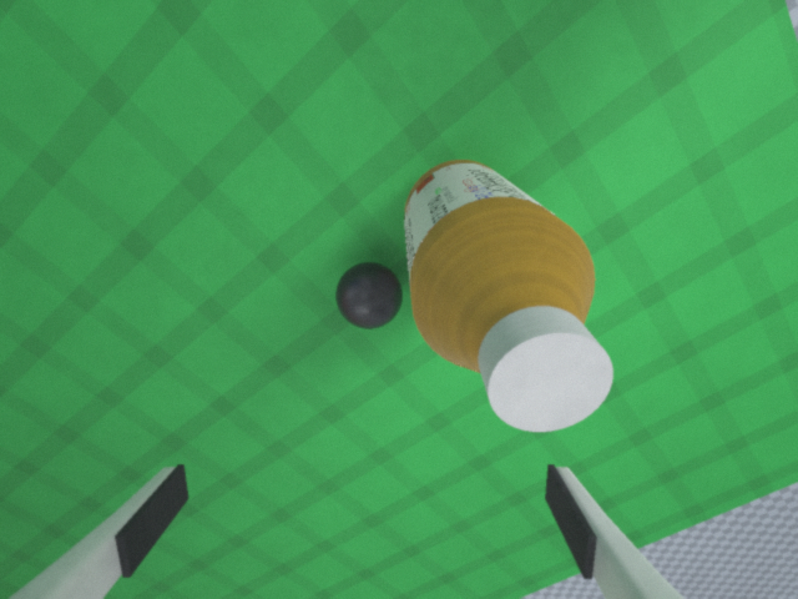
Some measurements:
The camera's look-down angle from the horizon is 63 degrees.
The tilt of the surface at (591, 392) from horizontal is 0 degrees.
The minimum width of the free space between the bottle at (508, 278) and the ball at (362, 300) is 1.6 centimeters.
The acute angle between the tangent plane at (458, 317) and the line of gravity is 31 degrees.
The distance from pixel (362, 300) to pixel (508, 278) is 11.8 centimeters.
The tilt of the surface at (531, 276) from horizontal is 59 degrees.
